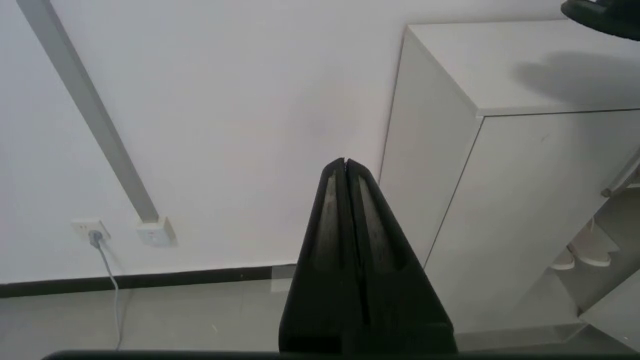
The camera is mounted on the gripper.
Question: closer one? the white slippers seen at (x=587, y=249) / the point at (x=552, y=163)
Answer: The point at (x=552, y=163).

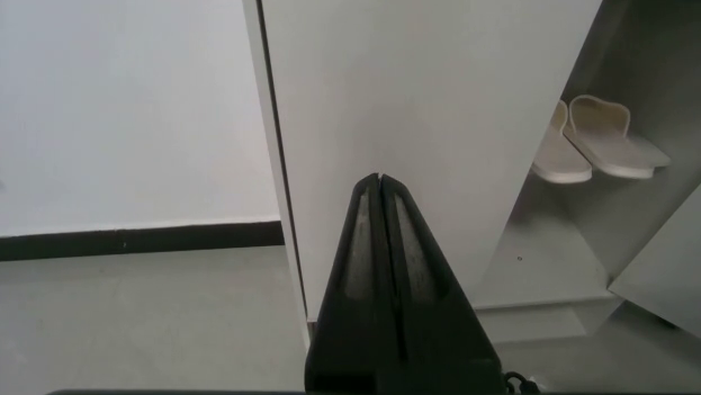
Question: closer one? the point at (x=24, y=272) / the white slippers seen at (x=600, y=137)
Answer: The white slippers seen at (x=600, y=137).

